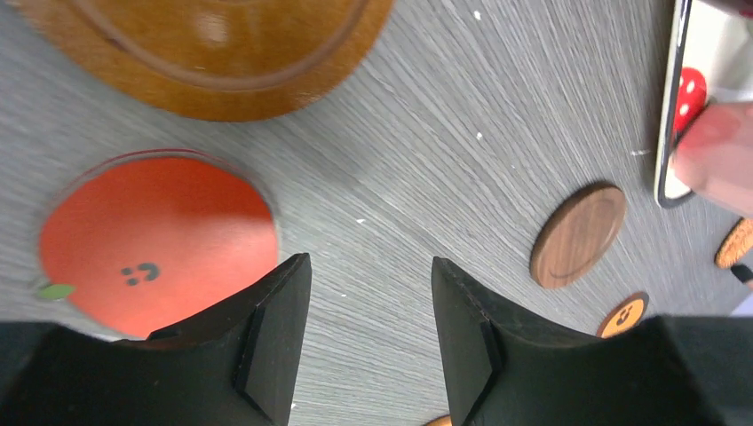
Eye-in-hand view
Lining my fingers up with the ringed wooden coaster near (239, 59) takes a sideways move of 39 millimetres to the left.
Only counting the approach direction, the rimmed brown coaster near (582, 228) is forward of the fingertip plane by 85 millimetres.
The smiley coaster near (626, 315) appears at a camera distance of 428 millimetres.
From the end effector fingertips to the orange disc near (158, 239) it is 78 millimetres.
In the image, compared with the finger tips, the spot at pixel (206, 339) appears lower.
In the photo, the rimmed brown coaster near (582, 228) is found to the right of the gripper.
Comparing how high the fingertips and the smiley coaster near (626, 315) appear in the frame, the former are higher.
